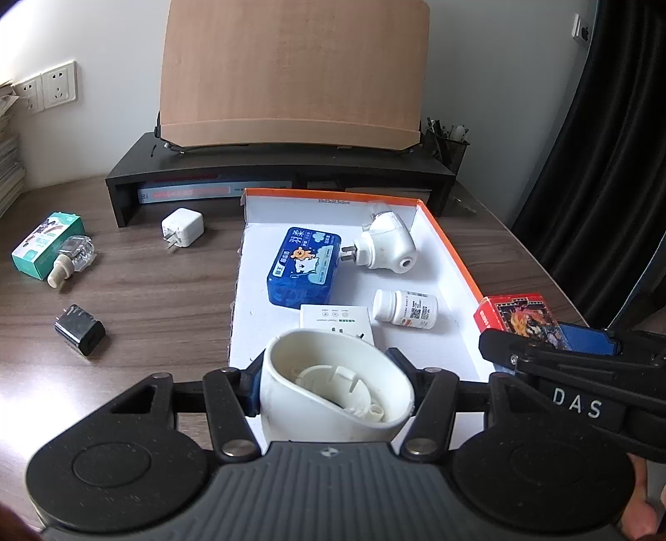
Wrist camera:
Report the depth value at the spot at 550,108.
58.5 centimeters

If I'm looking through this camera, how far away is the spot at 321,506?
4.4 centimeters

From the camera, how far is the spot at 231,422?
7.0 centimeters

